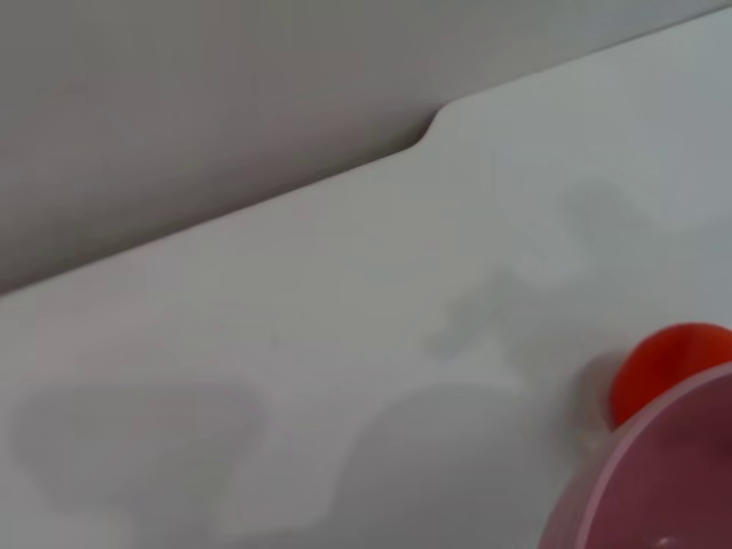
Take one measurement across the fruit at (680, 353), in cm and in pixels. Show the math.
Physical span ≈ 6.3 cm
Edge pixels: (610, 395), (724, 328)
Span in pixels = √((724 - 610)² + (395 - 328)²) = 132 px
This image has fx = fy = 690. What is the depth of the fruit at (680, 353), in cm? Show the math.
Distance = focal length × physical span / span in pixels = 690 × 6.3 / 132 = 32.9 cm
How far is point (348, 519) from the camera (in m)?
0.304
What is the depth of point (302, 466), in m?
0.314
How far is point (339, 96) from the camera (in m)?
0.406
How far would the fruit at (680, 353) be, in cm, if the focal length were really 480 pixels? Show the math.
Distance = focal length × physical span / span in pixels = 480 × 6.3 / 132 = 22.9 cm
